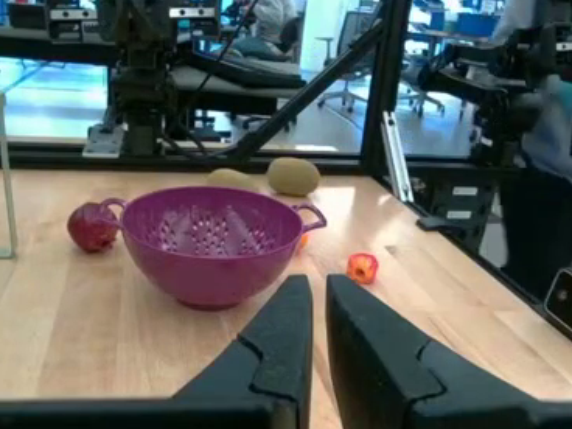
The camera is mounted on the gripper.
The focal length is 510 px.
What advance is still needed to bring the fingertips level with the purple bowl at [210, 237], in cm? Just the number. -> 33.2
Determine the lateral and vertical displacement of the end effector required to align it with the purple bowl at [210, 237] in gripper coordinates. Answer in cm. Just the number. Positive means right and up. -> -6.5, -13.3
